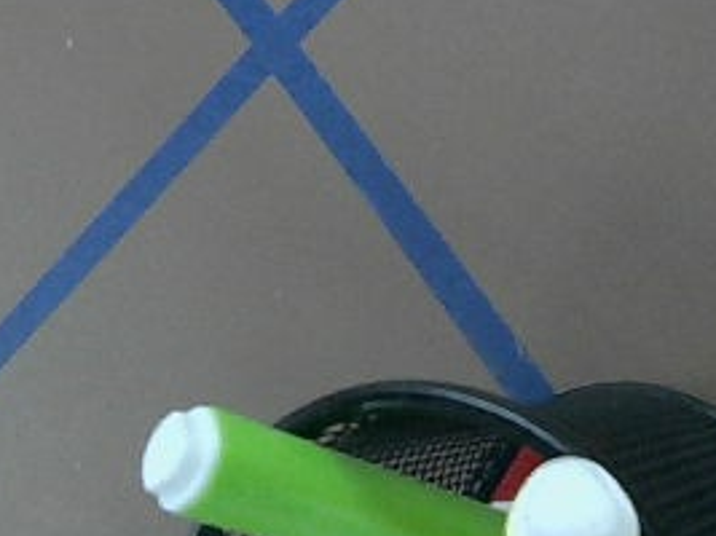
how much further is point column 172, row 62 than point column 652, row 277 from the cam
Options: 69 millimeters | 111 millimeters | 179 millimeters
69 millimeters
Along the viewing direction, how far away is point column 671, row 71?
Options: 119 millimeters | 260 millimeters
260 millimeters
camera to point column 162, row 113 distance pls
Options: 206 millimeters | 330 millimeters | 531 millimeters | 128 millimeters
330 millimeters
